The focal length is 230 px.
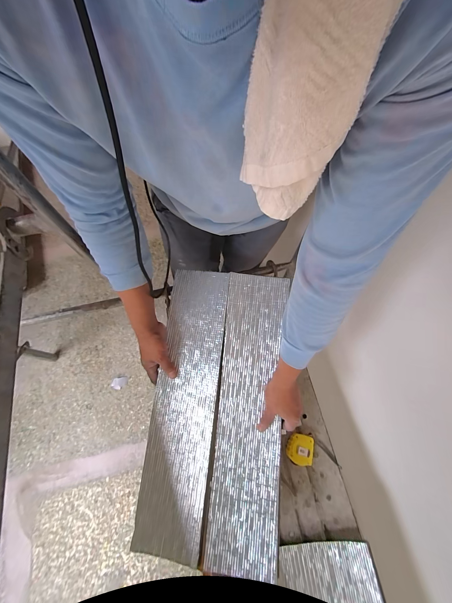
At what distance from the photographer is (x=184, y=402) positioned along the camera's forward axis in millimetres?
509

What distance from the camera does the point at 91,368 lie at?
1148 millimetres

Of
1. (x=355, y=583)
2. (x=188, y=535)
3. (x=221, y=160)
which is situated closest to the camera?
(x=221, y=160)

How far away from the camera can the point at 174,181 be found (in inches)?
12.34

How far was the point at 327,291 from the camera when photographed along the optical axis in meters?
0.324

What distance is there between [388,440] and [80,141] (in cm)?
92.1

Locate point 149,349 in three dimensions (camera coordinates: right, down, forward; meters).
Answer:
(-0.163, 0.103, 0.483)

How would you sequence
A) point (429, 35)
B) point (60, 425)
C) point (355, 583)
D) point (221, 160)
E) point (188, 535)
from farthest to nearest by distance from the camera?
point (60, 425) → point (355, 583) → point (188, 535) → point (221, 160) → point (429, 35)

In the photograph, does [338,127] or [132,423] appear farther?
[132,423]

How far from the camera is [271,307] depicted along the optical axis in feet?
1.726

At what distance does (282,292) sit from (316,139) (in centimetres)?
38.9

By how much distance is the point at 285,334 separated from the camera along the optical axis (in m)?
0.404

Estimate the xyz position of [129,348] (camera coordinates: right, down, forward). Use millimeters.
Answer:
(-518, 249, 1215)

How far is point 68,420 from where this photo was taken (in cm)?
107.9

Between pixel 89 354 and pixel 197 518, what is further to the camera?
pixel 89 354

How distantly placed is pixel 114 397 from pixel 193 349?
32.18 inches

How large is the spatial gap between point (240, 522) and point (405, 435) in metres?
0.466

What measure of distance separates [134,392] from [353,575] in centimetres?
98.2

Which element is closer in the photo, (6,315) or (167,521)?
(6,315)

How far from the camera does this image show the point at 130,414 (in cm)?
109.6

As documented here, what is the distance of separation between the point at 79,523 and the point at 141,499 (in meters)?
0.833

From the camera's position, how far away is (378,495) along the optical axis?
77.0cm

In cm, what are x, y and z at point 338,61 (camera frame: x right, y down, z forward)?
(6.1, -13.0, 12.3)
